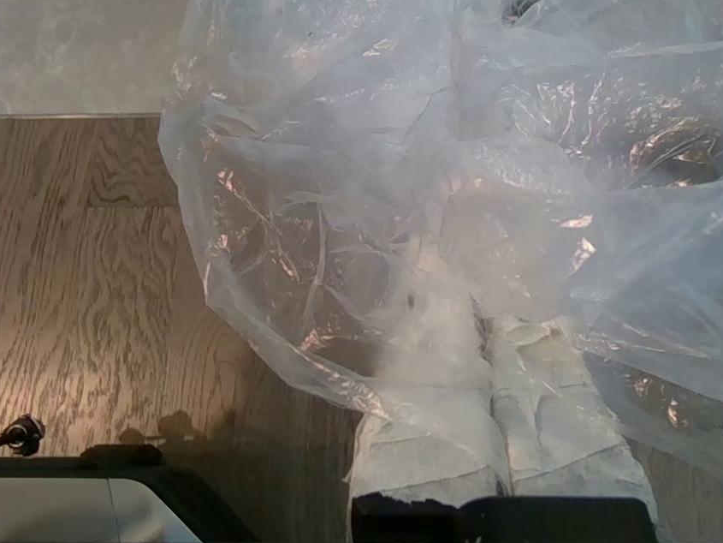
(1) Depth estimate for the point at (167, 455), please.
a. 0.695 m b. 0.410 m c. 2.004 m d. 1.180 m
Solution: a
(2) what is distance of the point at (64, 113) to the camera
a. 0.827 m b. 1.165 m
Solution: a
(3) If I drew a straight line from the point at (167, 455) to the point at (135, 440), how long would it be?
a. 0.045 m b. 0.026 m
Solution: a
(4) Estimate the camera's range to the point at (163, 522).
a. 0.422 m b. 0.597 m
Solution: a
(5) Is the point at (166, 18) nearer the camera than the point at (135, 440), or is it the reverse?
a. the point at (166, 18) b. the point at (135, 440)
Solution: b
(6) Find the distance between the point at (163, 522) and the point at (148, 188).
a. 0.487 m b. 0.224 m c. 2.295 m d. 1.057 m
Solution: a
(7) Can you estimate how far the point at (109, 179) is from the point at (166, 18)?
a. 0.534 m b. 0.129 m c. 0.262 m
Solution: c
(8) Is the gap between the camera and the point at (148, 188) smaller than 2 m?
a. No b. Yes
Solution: b
